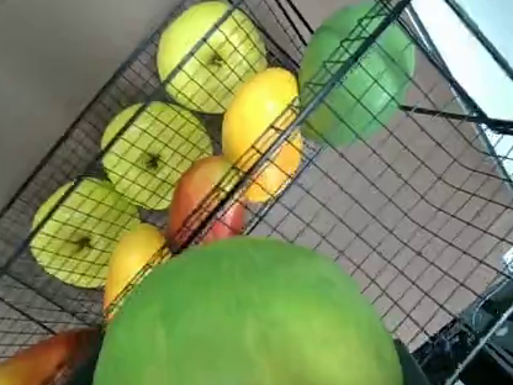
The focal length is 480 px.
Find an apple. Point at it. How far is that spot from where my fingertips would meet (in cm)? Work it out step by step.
Where the fingertips would meet: pixel (256, 344), depth: about 15.6 cm
Apple: pixel (246, 362), depth: about 9.8 cm
Forward = object depth - fingertip depth = 9.8 - 15.6 = -5.8 cm
Right of the fingertips: about 0.1 cm
Down from the fingertips: about -1.6 cm
Total distance = sqrt(forward^2 + right^2 + down^2) = sqrt((-5.8)^2 + 0.1^2 + (-1.6)^2) = 6.0 cm
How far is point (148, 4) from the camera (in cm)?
52.5
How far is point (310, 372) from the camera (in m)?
0.100
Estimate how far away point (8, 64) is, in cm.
50.5
